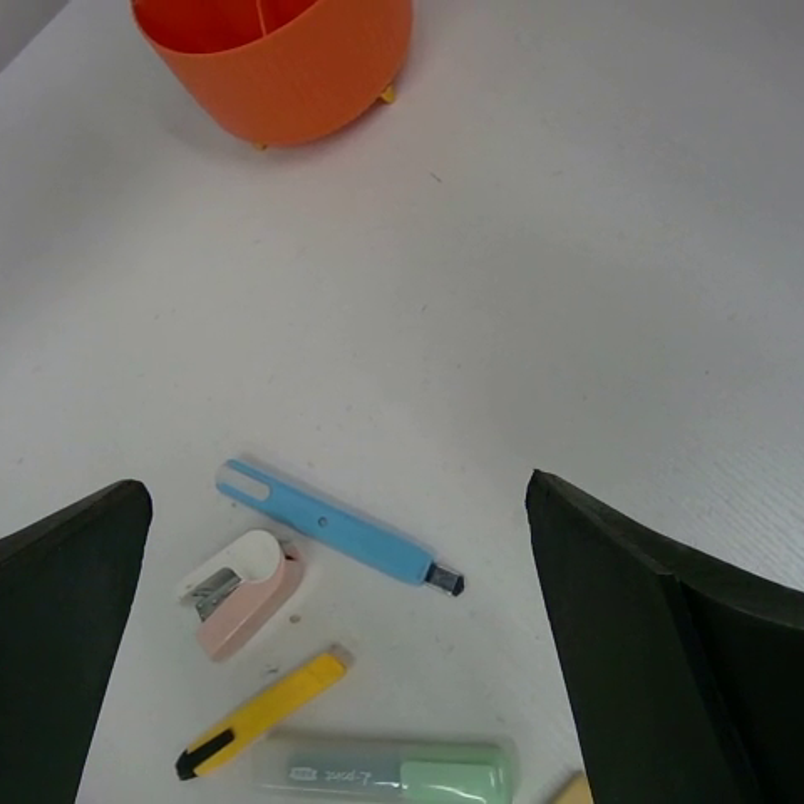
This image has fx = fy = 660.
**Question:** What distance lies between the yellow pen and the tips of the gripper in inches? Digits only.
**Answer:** 8.9

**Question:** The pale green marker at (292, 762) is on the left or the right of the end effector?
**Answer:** left

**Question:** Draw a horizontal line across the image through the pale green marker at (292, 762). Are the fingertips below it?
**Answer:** no

